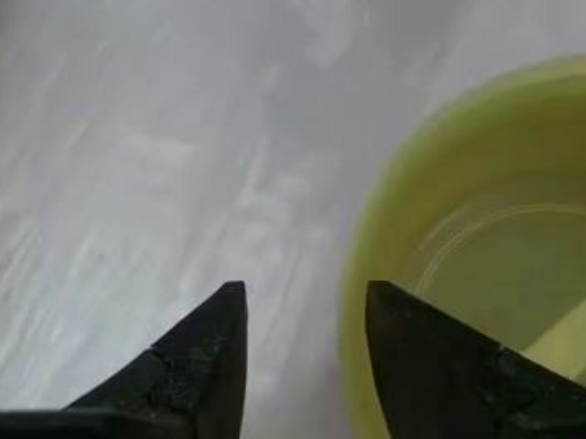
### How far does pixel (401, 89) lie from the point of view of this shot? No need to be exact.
0.21 m

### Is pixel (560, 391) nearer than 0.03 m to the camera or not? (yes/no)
no

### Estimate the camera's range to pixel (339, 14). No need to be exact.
0.22 m

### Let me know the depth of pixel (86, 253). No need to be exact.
0.19 m

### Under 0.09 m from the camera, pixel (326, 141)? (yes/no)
no

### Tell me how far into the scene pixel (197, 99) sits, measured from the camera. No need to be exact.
0.21 m

